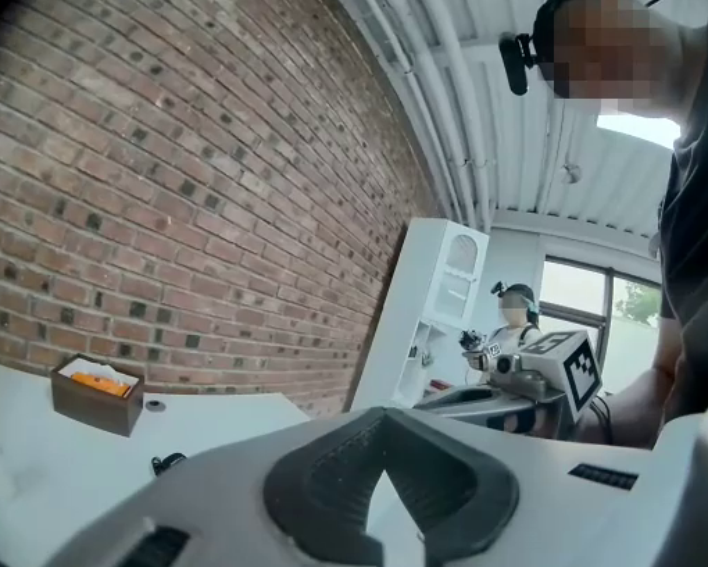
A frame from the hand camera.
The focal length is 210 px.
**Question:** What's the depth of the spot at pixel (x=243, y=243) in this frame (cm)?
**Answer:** 67.1 centimeters or so.

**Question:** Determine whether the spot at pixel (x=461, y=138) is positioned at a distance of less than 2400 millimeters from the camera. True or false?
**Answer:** True.

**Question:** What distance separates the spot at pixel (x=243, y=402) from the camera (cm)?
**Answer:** Around 64.8 centimeters.

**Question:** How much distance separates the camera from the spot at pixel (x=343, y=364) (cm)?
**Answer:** About 119.3 centimeters.

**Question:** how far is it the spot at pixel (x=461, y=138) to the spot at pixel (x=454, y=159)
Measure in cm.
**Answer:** 17.0 centimeters

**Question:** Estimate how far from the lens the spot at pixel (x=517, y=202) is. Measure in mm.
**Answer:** 1966 millimeters or so.

